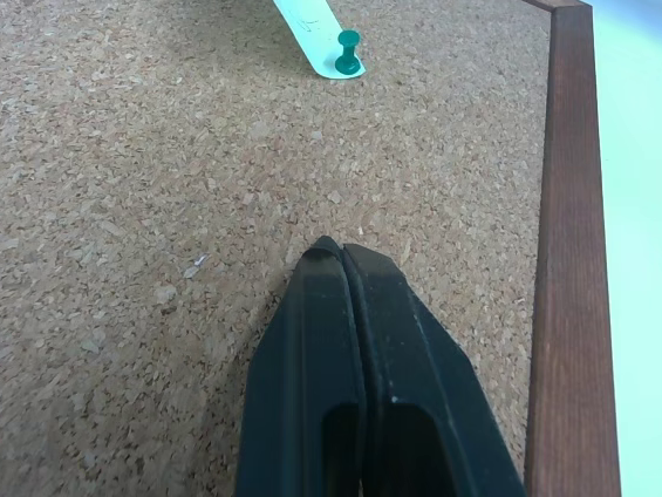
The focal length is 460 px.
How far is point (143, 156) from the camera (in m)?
0.110
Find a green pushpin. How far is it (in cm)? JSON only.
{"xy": [347, 63], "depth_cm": 14.2}
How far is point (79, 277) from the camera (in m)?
0.090
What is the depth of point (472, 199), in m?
0.126
